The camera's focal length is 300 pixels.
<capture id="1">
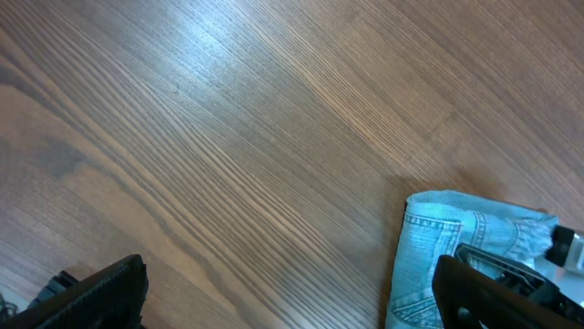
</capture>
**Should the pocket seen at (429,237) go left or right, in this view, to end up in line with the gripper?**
left

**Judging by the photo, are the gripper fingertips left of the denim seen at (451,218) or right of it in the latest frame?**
left

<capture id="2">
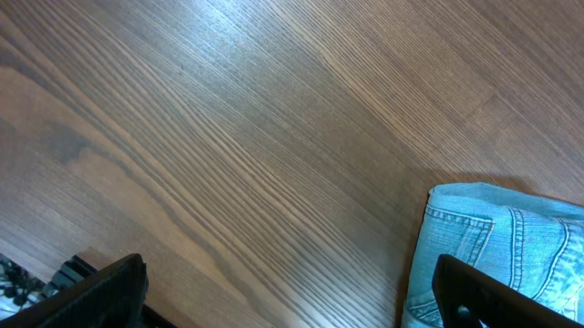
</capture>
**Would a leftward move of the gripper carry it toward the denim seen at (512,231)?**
No

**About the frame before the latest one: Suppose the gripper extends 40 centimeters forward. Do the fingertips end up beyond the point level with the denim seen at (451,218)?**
Yes

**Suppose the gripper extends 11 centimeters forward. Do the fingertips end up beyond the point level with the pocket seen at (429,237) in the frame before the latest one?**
No

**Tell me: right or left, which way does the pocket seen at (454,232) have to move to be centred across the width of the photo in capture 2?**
left

